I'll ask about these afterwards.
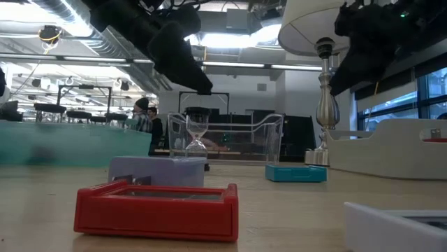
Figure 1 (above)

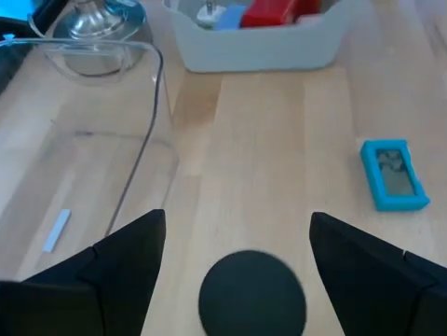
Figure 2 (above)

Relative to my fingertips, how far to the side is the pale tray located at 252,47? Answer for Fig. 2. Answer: To line the gripper up with the pale tray located at 252,47, it needs to move 1.5 inches right.
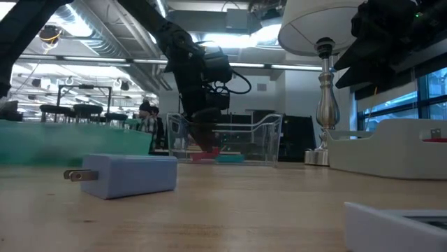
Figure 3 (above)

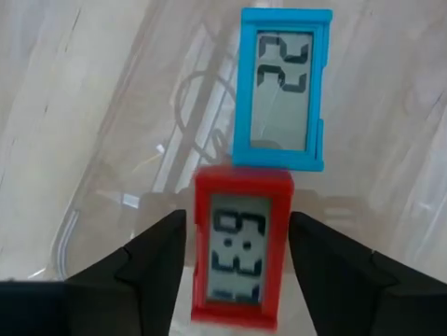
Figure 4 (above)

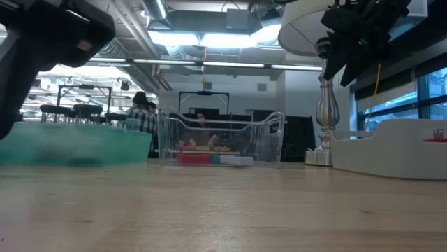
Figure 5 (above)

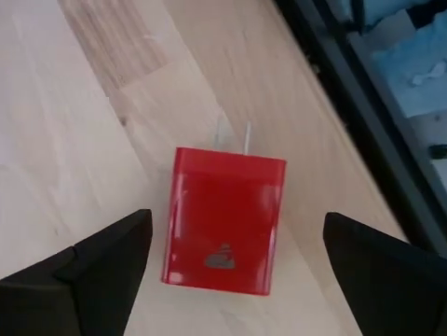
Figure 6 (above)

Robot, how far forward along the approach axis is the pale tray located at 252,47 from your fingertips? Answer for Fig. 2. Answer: Looking down the gripper's axis, the fingertips are behind the pale tray located at 252,47 by 10.1 inches.
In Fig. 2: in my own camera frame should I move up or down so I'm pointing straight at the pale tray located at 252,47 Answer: For the fingers to point right at the pale tray located at 252,47, the wrist-cam view says move up.
